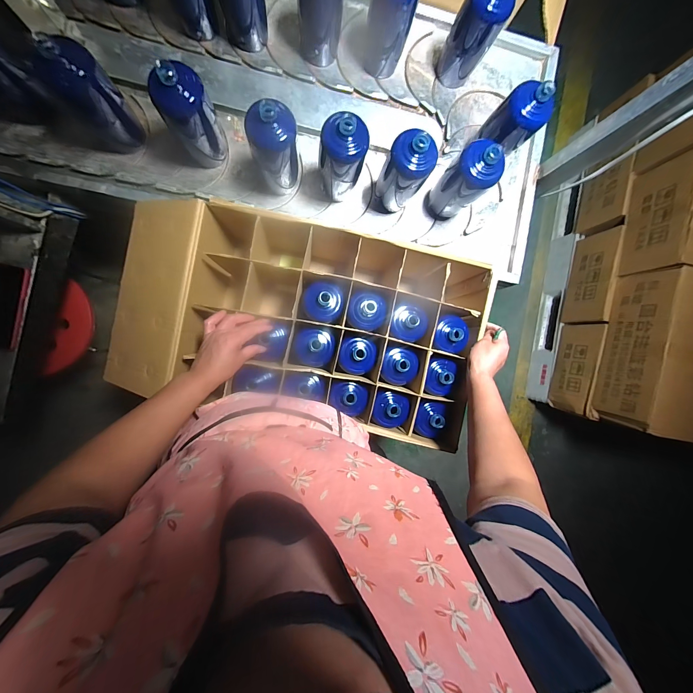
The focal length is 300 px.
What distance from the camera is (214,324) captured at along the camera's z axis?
0.513 meters

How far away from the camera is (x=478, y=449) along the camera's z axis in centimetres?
44.5

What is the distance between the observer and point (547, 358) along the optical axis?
1367 millimetres

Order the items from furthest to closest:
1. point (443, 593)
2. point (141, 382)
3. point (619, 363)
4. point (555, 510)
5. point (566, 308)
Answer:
point (555, 510), point (566, 308), point (619, 363), point (141, 382), point (443, 593)

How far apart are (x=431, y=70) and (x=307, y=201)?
39.7cm

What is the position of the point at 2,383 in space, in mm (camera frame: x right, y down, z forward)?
(-676, 73, 591)

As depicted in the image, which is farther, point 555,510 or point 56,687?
point 555,510

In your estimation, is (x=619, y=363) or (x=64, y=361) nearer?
(x=64, y=361)

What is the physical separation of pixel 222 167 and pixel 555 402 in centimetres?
147.5

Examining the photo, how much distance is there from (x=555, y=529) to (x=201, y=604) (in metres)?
0.340

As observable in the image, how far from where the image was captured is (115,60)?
582 millimetres

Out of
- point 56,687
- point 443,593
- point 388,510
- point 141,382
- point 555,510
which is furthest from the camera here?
point 555,510

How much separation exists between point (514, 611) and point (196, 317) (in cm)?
58.2

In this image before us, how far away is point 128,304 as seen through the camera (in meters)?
0.576

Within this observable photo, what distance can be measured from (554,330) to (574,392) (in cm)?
30.8

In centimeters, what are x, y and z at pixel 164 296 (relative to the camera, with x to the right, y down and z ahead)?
(-32.0, -8.7, 52.9)

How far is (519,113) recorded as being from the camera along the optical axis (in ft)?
1.739

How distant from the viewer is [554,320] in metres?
1.373

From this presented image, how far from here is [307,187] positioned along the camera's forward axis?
636mm

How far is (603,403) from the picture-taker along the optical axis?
3.637 ft

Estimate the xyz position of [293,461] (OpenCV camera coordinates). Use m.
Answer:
(-0.050, 0.109, 0.284)

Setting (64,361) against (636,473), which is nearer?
(64,361)

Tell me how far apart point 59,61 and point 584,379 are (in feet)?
5.322
